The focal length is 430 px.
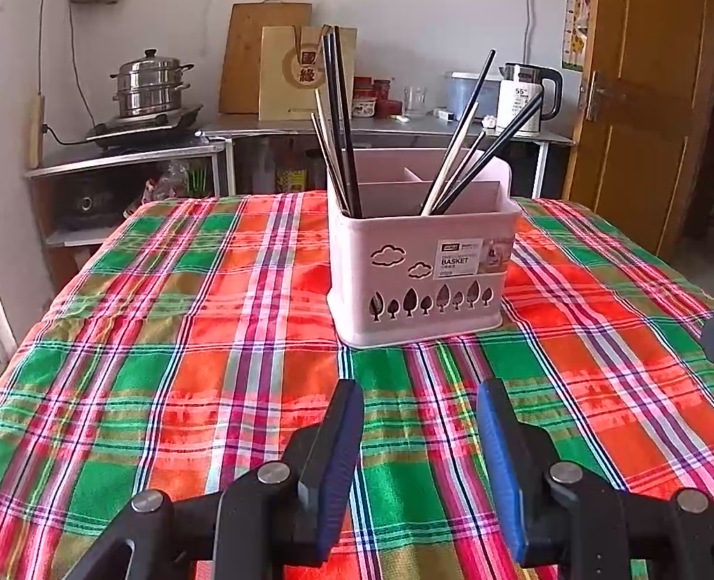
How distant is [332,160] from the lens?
0.297 meters

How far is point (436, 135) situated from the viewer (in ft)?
3.942

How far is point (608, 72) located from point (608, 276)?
1.151 metres

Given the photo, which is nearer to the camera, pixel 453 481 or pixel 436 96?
pixel 453 481

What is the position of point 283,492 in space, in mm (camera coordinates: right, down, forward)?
(-16, 39, 77)

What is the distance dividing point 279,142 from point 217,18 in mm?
587

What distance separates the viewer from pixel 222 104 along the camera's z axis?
1.465 meters

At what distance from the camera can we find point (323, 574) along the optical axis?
7.17 inches

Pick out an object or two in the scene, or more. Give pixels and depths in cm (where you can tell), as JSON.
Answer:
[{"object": "white kettle", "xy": [527, 99]}, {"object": "pink utensil basket", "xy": [422, 273], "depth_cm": 32.9}, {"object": "steamer pot", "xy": [150, 92], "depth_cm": 117.5}, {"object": "wooden door", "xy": [645, 71], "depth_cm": 116.8}, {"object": "plaid tablecloth", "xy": [185, 350], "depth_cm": 33.1}]

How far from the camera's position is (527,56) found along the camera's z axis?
59.65 inches

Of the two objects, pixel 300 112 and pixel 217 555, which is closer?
pixel 217 555

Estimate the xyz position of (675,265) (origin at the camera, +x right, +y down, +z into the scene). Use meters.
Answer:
(1.934, -0.142, 2.094)

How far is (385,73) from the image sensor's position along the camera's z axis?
1525 mm

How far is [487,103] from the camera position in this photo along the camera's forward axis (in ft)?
4.544

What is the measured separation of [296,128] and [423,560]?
1.190 metres

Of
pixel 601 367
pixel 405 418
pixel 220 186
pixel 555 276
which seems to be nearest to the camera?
pixel 405 418

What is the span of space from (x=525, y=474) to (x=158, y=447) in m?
0.248

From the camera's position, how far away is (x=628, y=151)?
4.360 ft
